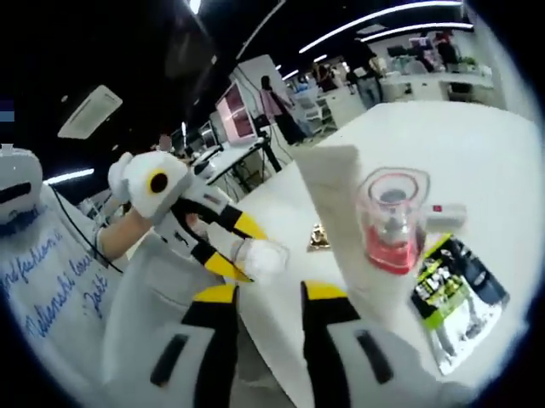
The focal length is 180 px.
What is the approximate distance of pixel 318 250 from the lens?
0.279m

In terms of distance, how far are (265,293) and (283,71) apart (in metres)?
5.022

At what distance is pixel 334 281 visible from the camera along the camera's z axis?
0.217 metres

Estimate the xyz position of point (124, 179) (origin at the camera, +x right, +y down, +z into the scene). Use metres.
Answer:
(-0.153, -0.025, 0.140)

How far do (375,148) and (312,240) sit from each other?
0.358 m

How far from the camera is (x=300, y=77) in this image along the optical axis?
3.765 meters

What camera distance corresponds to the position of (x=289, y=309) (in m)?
0.215

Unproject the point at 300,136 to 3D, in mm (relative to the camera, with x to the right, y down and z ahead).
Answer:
(592, -1349, 3383)

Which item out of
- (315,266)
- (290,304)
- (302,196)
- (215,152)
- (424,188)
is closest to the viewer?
(424,188)

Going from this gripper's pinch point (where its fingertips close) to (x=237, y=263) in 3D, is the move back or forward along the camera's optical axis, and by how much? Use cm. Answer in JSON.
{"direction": "forward", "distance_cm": 3.3}

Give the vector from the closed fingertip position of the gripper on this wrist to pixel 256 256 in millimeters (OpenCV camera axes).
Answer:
(-24, -9, 25)

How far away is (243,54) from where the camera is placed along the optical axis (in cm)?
326.6

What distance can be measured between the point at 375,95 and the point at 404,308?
2404mm

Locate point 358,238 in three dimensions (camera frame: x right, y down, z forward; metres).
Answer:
(0.061, 0.024, 0.113)

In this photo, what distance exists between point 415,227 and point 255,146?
59.6cm

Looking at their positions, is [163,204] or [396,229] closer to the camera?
[396,229]

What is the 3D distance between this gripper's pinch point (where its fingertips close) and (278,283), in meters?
0.153

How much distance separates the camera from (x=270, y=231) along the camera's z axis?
1.279 ft

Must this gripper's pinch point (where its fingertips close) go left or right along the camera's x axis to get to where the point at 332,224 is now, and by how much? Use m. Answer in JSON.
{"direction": "right", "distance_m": 0.036}

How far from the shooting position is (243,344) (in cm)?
19.5

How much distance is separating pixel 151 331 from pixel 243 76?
4.669 m

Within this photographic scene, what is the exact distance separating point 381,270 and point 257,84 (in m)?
4.613

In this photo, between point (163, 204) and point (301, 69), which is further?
point (301, 69)

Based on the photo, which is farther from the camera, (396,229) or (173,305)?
(173,305)

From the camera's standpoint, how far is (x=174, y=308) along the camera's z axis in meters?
0.255

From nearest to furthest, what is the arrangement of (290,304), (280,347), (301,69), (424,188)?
(424,188), (280,347), (290,304), (301,69)

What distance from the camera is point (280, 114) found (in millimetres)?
3260
